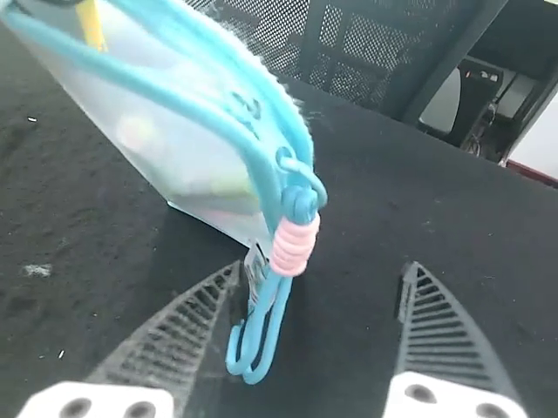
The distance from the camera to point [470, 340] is 9.3 cm.
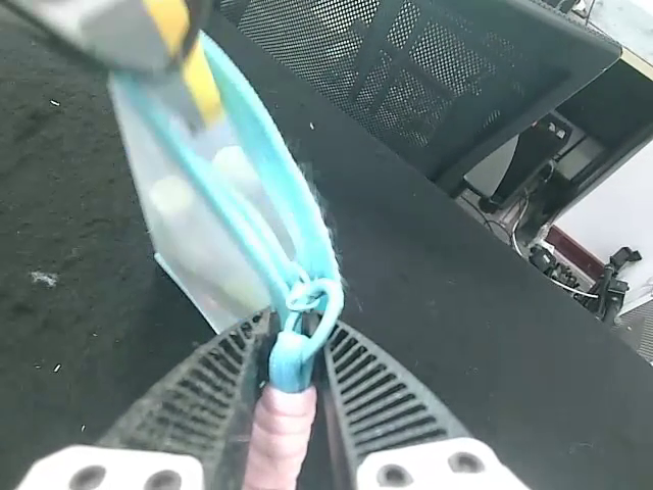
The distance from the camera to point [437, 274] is 41.4 cm.
